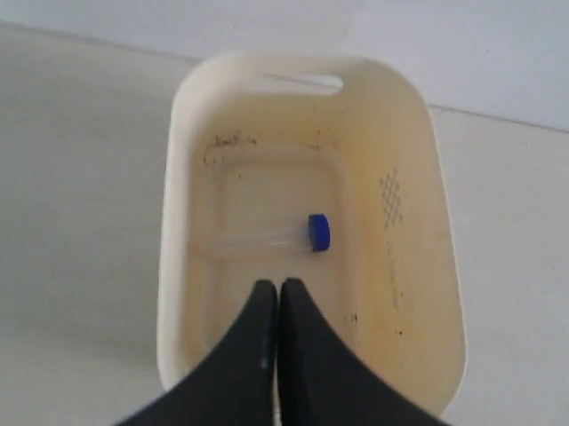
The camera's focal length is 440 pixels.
### Camera-to-spot at pixel <140, 121> range? Use millimetres. A rough figure will do.
423 mm

### Where along the depth axis is the spot at pixel <449, 166>, counting from the camera? Use millimetres. A rough figure will do.
452 mm

### Check if the spot at pixel <506, 27> is closer to camera than the spot at pixel <25, 31>. Yes or no?
yes

### Who's closer to the camera, the spot at pixel <76, 14> or the spot at pixel <324, 356>?
the spot at pixel <324, 356>

### Estimate the camera's range to the spot at pixel <376, 54>. Use millimetres. A rough figure will do.
406 mm

### Length of the straight line joining the spot at pixel <140, 121> and the spot at pixel <324, 356>? Use millimetres. A rough figure will do.
386 mm

### Please determine how far apart the spot at pixel <376, 54> and the spot at pixel <506, 27> are. Use millimetres. A rough figure will do.
106 mm

